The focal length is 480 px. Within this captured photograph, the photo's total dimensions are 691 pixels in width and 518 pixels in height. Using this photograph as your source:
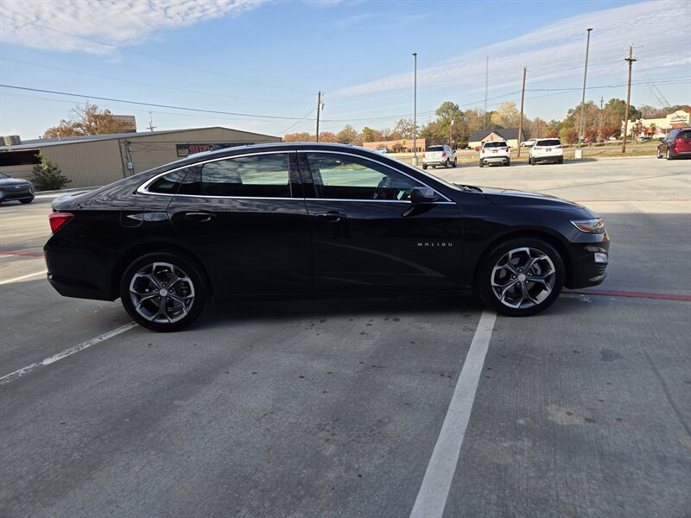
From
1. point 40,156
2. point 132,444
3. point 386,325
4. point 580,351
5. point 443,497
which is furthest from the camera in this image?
point 40,156

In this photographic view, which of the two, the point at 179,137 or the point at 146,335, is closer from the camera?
the point at 146,335

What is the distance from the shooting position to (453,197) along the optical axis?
429 cm

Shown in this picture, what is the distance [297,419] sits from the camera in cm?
288

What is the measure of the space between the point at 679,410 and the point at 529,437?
960 millimetres

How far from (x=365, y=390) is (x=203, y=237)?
6.64 ft

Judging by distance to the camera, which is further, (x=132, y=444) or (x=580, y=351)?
(x=580, y=351)

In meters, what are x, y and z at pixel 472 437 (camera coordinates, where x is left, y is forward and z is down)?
(-0.70, 2.62, 0.98)

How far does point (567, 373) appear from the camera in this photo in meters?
3.30

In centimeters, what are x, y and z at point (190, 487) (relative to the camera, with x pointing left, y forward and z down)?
(75, 231, 110)

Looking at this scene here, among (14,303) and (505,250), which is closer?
(505,250)

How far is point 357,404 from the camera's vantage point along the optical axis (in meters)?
3.01

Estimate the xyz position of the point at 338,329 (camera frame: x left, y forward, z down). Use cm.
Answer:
(7, 430, 63)

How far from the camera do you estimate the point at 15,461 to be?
102 inches

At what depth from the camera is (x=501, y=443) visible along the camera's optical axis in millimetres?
2555

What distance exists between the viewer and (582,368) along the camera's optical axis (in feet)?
11.0

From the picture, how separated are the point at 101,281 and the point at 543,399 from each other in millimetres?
3730

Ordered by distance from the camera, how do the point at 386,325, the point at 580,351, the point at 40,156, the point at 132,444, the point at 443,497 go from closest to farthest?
1. the point at 443,497
2. the point at 132,444
3. the point at 580,351
4. the point at 386,325
5. the point at 40,156

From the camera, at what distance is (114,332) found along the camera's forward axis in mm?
4492

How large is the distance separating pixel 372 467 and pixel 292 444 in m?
0.48

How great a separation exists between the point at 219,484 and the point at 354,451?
2.29ft

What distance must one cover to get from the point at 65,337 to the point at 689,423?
4.81 meters

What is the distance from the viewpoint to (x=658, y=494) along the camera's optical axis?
7.00ft
